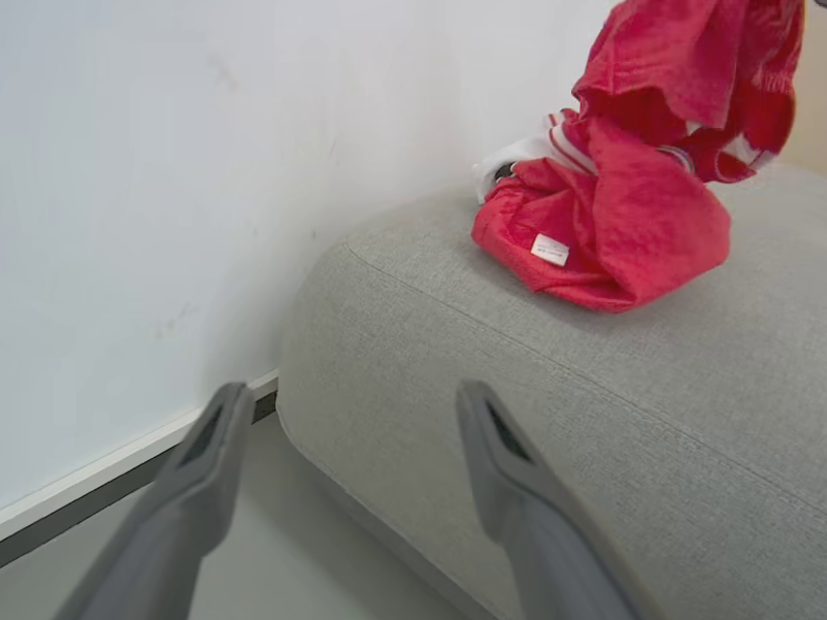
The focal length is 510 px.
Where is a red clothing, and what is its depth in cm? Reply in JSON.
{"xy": [682, 121], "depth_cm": 33.7}
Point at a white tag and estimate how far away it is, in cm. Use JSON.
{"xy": [549, 248], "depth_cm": 37.6}
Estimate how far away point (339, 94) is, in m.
0.538
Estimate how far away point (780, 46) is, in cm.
29.6
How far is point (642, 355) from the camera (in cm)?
33.2
